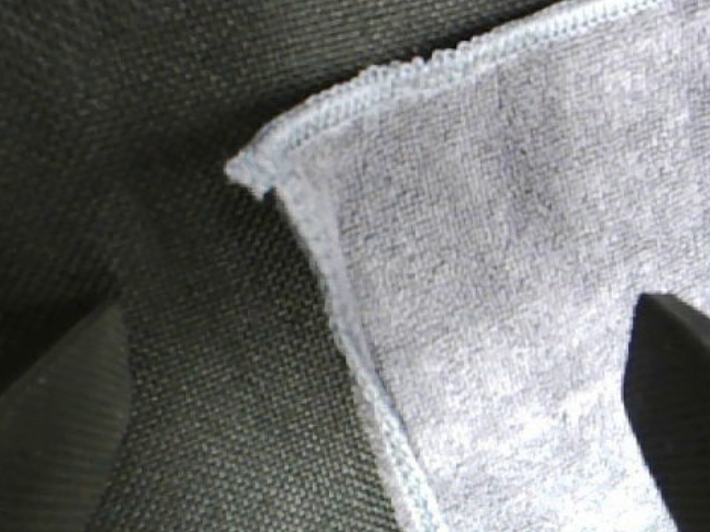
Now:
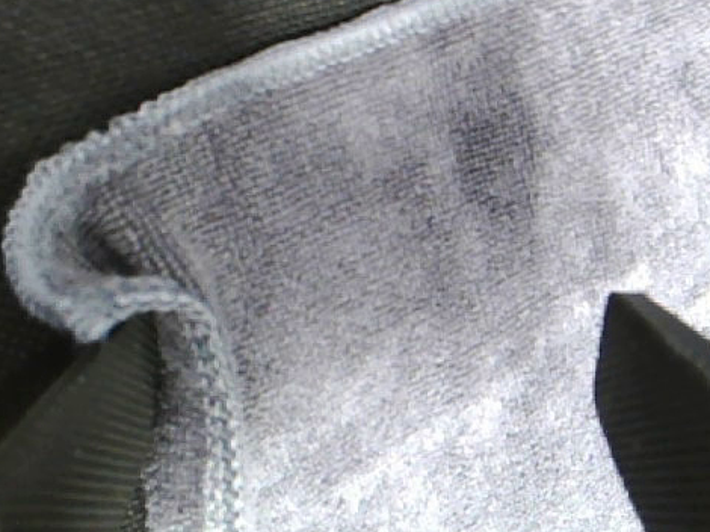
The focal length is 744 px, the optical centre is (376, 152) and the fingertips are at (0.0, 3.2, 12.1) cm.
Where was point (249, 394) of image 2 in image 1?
[507, 306]
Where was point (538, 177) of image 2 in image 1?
out of view
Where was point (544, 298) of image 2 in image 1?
out of view
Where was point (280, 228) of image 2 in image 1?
[538, 163]
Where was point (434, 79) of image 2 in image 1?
[682, 41]
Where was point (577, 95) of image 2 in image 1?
out of view
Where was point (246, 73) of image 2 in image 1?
[536, 25]
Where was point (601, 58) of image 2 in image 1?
out of view
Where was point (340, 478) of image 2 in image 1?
[566, 395]
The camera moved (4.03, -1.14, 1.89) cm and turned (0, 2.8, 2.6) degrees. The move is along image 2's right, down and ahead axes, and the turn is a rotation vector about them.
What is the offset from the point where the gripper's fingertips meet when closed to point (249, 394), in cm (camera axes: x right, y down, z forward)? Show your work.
Same point in image 1: (507, 306)
Lens distortion: small
With the camera's turn undone = (507, 306) rotated by (0, -2.8, -2.6) degrees = (477, 300)
Parallax in x = 477 − 249 = 228 px
Pixels from centre = 477 − 376 = 101 px
Depth = (focal length × move right − pixels from centre × move ahead) ÷ parallax = (744 × 4.03 − 101 × 1.89) ÷ 228 = (2998.32 − 190.89) ÷ 228 = 2807.43 ÷ 228 = 12.3 cm
Right of the camera = (x − centre x) × depth ÷ focal length = (249 − 376) × 12.3 ÷ 744 = -2.1 cm
Down from the camera = (y − centre y) × depth ÷ focal length = (394 − 152) × 12.3 ÷ 744 = 4.0 cm
Offset = (right, down, depth) − fingertips = (-2.1, 4.0, 12.3) − (0.0, 3.2, 12.1) = (-2.1, 0.8, 0.2) cm
If I closed now, would that point be between the fingertips? maybe
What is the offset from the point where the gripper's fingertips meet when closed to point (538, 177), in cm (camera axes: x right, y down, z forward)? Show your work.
Same point in image 1: out of view, so can't triangulate
Depth by eye ≈ 14.3 cm
Right of the camera = (x − centre x) × depth ÷ focal length = (538 − 376) × 14.3 ÷ 744 = 3.1 cm
Down from the camera = (y − centre y) × depth ÷ focal length = (177 − 152) × 14.3 ÷ 744 = 0.5 cm
Offset = (right, down, depth) − fingertips = (3.1, 0.5, 14.3) − (0.0, 3.2, 12.1) = (3.1, -2.7, 2.2) cm
If I closed now, would that point be between the fingertips? no
